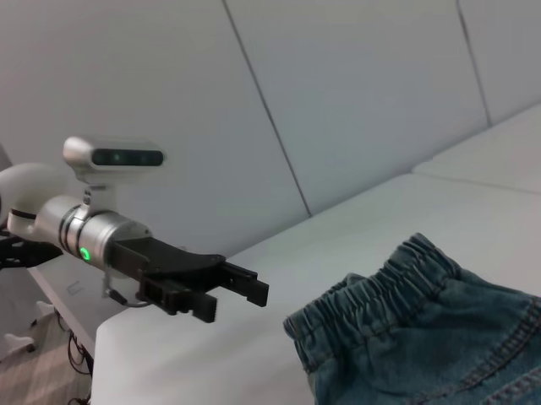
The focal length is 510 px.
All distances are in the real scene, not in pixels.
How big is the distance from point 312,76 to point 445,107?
26.3 centimetres

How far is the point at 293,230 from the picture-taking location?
34.04 inches

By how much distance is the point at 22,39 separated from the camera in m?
0.717

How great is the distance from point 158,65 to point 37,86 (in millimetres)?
172

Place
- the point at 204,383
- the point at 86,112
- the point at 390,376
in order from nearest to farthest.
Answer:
the point at 390,376 → the point at 204,383 → the point at 86,112

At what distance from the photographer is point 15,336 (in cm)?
300.7

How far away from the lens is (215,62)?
2.617ft

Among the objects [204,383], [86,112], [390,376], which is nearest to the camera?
[390,376]

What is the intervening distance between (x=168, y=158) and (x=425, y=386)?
554 mm

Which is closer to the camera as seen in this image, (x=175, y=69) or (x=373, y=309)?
(x=373, y=309)

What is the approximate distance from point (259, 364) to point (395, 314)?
0.159 m

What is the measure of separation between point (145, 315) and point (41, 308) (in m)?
2.819

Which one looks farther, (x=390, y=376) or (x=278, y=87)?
(x=278, y=87)

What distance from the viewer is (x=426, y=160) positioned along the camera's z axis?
0.948 meters

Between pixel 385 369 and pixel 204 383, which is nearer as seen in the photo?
pixel 385 369

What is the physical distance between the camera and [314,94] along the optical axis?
0.858 m

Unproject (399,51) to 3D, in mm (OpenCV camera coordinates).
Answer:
(212, -261, 883)

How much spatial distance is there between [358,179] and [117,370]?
1.678 ft

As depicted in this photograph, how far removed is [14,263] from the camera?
1557 mm

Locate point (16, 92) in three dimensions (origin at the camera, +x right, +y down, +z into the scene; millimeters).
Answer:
(-365, -157, 728)

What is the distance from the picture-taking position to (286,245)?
2.666 feet

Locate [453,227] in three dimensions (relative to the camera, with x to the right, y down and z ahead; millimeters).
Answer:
(217, 29, 629)

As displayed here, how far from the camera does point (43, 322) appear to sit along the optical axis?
10.701ft
